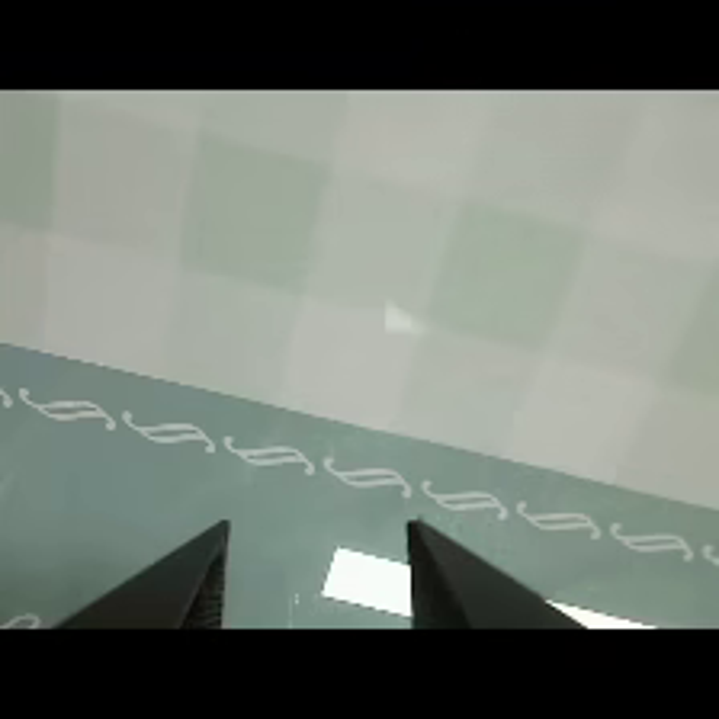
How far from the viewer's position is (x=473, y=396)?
0.25 metres

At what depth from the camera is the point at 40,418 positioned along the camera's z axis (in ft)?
0.84

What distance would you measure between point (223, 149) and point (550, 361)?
0.405ft

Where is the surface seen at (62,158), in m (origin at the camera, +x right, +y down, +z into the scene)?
(-0.075, -0.073, 0.222)

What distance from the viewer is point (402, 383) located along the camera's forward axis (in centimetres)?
24.7

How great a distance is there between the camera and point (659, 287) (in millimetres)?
230

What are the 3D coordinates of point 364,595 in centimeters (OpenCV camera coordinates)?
(2.0, 7.4, 28.1)

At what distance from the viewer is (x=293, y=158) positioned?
22.0 cm

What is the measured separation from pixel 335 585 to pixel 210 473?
0.07 m

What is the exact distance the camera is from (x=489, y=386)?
9.67 inches

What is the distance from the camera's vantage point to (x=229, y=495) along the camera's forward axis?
0.27 metres

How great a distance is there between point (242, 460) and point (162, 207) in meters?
0.09

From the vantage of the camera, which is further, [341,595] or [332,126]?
[341,595]

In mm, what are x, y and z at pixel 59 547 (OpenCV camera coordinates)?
(-95, 55, 276)

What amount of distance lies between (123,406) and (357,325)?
85 millimetres

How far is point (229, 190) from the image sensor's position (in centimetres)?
22.4

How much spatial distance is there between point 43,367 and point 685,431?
0.22 meters

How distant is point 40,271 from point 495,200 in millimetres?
144

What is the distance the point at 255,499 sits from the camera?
26.6 centimetres
